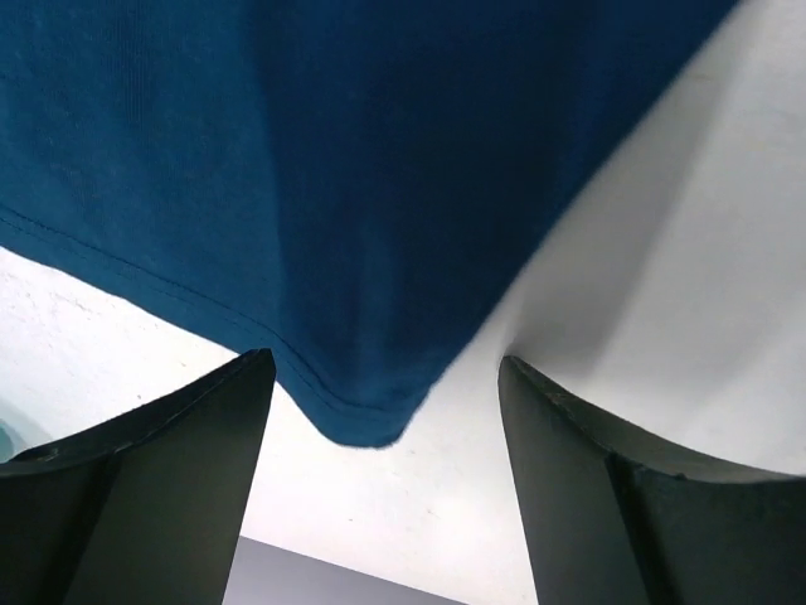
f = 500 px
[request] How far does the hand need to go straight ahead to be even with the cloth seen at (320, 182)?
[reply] About 0.017 metres
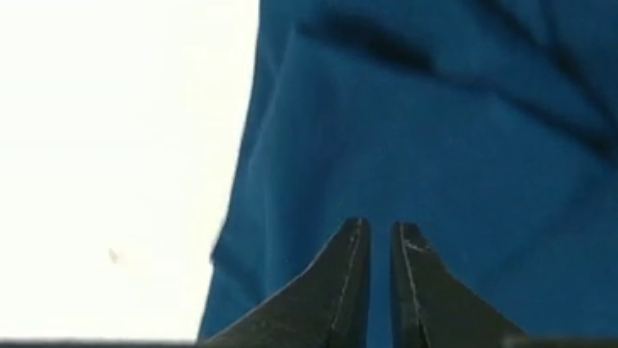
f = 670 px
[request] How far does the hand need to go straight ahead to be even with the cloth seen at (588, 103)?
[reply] About 0.072 metres
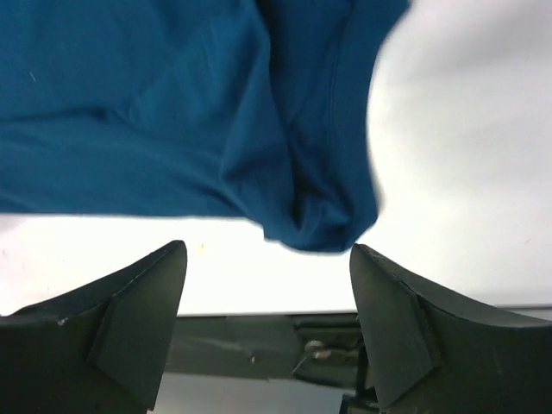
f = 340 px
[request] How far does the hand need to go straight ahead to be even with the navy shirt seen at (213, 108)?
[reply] About 0.141 metres
